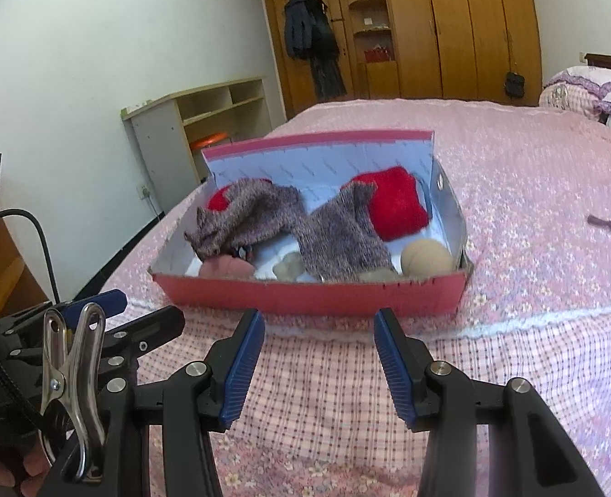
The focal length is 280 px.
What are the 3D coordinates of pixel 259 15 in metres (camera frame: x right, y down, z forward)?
(-0.578, -2.702, 2.440)

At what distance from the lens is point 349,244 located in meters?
0.246

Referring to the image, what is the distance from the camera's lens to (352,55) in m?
2.655

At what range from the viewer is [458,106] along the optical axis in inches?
37.25

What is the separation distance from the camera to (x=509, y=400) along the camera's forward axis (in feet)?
0.180

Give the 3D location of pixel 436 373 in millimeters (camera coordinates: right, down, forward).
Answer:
(38, 37, 72)

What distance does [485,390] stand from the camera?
6.4cm

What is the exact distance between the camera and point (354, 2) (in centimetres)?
217.5

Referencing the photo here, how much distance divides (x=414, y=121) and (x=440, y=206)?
2.014 ft

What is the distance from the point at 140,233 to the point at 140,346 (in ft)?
5.155

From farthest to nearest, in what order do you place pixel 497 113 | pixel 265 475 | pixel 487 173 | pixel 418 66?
pixel 418 66 > pixel 497 113 > pixel 487 173 > pixel 265 475

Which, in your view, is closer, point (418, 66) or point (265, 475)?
point (265, 475)

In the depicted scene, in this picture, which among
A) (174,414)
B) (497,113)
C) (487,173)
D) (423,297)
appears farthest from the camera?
(497,113)

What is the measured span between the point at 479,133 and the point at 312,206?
552 millimetres

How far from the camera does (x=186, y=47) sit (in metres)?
1.547

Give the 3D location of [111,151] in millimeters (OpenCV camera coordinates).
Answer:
(-1020, -494, 1161)

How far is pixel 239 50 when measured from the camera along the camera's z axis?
7.305 feet

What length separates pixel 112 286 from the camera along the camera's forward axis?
326 millimetres

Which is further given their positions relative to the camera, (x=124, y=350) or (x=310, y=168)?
(x=310, y=168)

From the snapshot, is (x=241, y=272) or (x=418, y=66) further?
(x=418, y=66)

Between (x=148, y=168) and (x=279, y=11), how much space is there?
108.24 inches

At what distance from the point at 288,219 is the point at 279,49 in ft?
11.700

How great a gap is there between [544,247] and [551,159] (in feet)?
1.253
